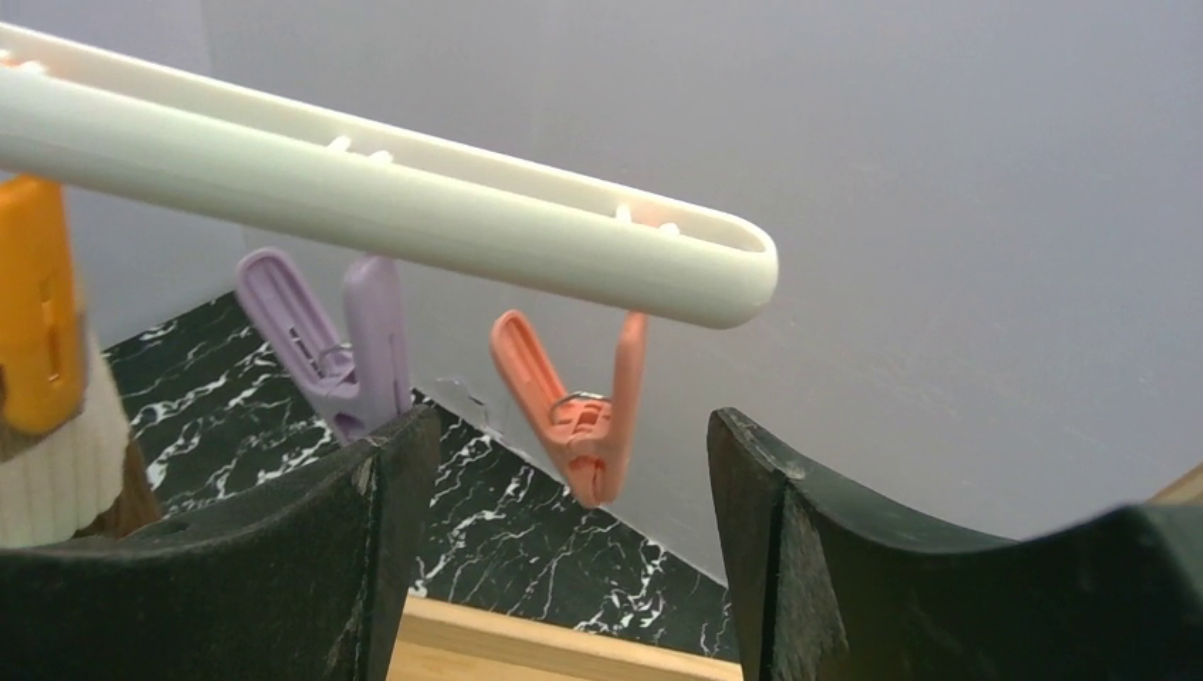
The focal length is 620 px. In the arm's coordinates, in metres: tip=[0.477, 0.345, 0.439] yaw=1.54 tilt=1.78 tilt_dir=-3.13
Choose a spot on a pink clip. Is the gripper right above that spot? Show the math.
Pink clip: at (582, 412)
Where the gripper would land: (570, 419)
Error right in the picture ≈ 0.002 m
Error up in the picture ≈ -0.001 m
Picture right, in the arm's axes = (cos(yaw), sin(yaw)) = (cos(1.54), sin(1.54)) = (0.031, 1.000)
Picture up, in the arm's axes = (-sin(yaw), cos(yaw)) = (-1.000, 0.031)
Move = error right × picture right + error up × picture up = 0.002 × (0.031, 1.000) + (-0.001) × (-1.000, 0.031) = (0.001, 0.002) m
New position = tip + move = (0.477, 0.345) + (0.001, 0.002) = (0.478, 0.347) m
Length of the move = √(0.001² + 0.002²) = 0.002 m
Lined up (within 0.02 m)? 0.002 < 0.02, so yes
